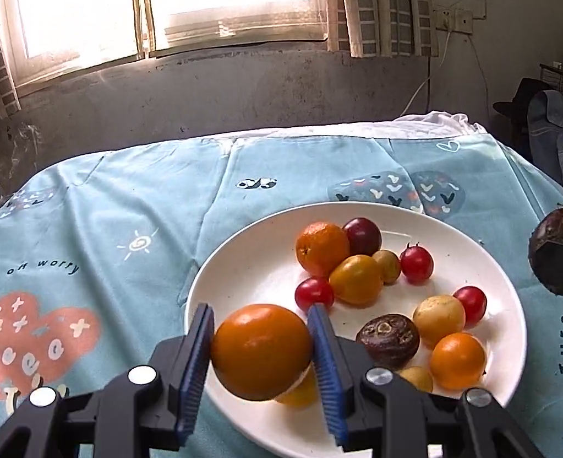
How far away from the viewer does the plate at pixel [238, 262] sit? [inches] About 11.3 inches
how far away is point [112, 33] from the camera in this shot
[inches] About 31.0 inches
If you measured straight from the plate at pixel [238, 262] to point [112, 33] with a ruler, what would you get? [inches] About 35.7 inches
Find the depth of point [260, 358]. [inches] About 3.8 inches
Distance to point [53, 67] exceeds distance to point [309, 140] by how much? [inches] About 10.7 inches
